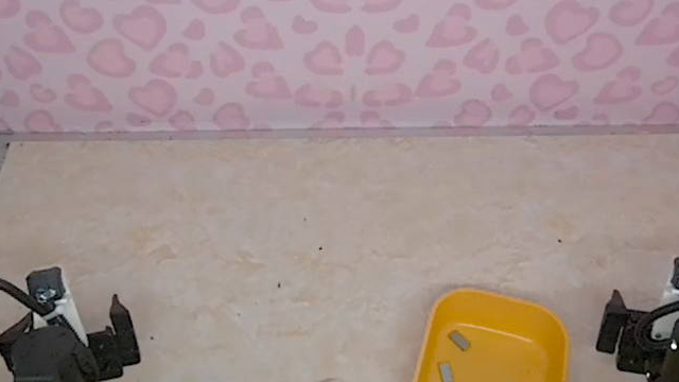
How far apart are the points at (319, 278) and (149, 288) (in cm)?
23.0
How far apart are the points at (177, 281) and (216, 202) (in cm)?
14.6
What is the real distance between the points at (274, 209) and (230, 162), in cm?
11.6
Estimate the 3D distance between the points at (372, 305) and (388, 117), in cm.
34.7
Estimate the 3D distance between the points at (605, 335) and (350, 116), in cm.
53.3
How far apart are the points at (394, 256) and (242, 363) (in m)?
0.256
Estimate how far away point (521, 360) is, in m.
0.987
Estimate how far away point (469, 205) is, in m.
1.150
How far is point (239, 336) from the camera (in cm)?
101.6
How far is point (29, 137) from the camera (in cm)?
125.8
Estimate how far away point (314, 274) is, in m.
1.072
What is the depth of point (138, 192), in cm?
116.7
